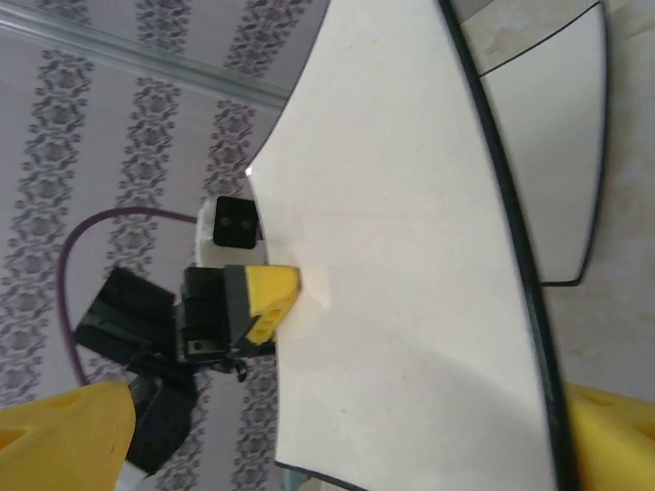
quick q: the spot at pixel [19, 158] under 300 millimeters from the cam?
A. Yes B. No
B
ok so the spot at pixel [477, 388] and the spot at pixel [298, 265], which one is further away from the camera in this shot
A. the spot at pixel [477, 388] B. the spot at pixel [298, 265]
B
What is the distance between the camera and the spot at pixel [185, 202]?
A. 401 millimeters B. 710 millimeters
B
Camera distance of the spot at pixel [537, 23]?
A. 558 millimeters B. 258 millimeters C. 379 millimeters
C
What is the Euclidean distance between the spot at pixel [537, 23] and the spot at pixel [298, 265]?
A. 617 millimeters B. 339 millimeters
B
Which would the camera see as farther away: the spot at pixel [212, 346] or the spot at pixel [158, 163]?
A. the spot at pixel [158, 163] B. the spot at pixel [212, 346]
A
